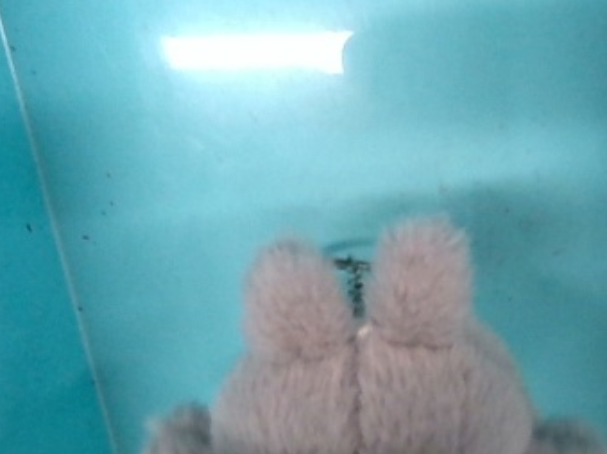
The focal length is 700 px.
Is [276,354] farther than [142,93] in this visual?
No

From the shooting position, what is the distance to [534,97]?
17.7 centimetres

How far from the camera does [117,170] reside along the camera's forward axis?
20.9 centimetres

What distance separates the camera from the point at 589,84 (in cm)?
17.3

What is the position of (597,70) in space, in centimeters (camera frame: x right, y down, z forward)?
(7.6, -4.1, 17.2)

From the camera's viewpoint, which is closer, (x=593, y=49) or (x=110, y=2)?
(x=593, y=49)

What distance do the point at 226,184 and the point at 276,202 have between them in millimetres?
15

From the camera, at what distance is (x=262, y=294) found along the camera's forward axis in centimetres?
14.7

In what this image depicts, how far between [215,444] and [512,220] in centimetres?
9.7

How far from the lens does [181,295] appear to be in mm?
214

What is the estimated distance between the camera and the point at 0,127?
0.662ft

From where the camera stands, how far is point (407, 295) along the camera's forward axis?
0.467 feet

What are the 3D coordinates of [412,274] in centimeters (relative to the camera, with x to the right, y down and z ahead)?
(2.3, 1.0, 14.3)

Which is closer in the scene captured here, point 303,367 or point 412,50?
point 303,367

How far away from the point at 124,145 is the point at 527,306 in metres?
0.123

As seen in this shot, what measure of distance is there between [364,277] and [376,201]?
0.023 meters

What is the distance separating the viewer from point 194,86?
0.648ft

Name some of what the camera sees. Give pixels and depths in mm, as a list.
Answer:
- grey plush toy [367, 435]: 136 mm
